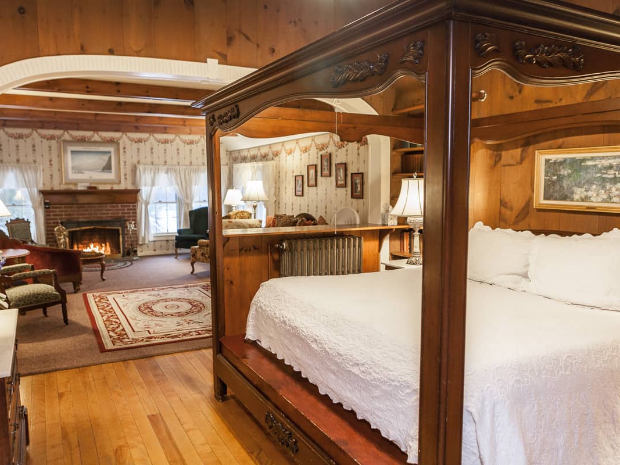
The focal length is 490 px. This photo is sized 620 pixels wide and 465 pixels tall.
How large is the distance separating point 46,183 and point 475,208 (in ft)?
27.9

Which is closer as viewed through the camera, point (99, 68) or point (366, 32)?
point (366, 32)

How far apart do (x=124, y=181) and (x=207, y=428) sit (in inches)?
323

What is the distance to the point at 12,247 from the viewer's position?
6245 millimetres

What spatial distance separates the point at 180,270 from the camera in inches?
338

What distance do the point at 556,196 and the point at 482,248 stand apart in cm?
72

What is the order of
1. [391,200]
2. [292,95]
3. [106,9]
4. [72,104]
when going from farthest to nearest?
[72,104], [391,200], [106,9], [292,95]

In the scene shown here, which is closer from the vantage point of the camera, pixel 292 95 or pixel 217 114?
pixel 292 95

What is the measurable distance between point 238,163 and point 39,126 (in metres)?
3.86

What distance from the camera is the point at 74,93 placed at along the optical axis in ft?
18.9

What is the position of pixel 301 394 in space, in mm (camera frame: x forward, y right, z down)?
(2498, -45, 829)

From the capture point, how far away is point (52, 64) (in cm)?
383

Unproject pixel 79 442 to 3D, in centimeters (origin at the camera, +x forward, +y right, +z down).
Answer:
(288, -137, 125)

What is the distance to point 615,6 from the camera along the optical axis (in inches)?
118

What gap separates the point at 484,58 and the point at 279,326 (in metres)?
2.00

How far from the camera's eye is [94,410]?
3298 millimetres

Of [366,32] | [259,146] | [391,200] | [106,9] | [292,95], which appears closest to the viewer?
[366,32]

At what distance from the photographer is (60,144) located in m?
9.54

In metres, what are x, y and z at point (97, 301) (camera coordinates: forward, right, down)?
(6.28, -2.76, 0.90)

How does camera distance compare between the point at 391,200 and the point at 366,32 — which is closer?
the point at 366,32

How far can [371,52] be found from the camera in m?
1.67

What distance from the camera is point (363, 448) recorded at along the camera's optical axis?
1977 millimetres

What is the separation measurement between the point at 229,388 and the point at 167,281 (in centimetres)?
429
